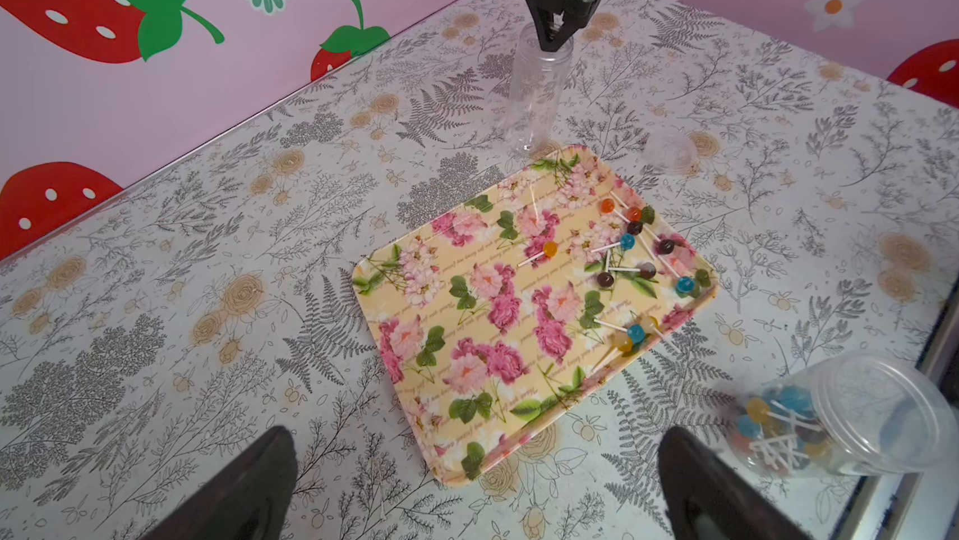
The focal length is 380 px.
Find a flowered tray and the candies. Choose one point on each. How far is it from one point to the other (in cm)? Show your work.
Flowered tray: at (407, 285), depth ~ 37.1 cm
Candies: at (627, 241), depth ~ 36.6 cm
Offset in the image plane ~ 21.9 cm
Depth offset = 37.1 - 36.6 = 0.5 cm
Total distance = sqrt(offset in the image plane**2 + depth offset**2) = sqrt(21.9**2 + 0.5**2) = 21.9 cm
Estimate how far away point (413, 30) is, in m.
0.61
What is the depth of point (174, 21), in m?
0.45
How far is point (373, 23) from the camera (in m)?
0.61
